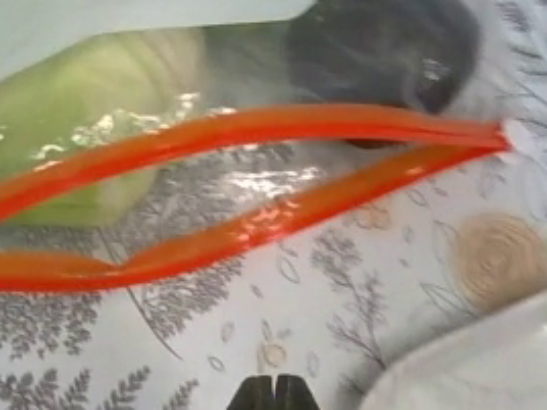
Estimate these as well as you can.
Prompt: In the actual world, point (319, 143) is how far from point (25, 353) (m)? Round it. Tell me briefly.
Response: Measured in 3D, the distance from point (319, 143) to point (25, 353) is 0.13 m.

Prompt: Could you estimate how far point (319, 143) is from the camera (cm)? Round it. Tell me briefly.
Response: The range from the camera to point (319, 143) is 31 cm.

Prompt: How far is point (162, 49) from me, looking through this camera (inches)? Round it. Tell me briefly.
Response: Measured from the camera, point (162, 49) is 9 in away.

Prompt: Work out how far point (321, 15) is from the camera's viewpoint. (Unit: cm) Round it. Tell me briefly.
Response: The depth of point (321, 15) is 26 cm.

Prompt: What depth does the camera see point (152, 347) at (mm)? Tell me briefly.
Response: Relative to the camera, point (152, 347) sits at a depth of 287 mm.

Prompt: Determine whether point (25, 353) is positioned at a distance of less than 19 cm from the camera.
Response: No

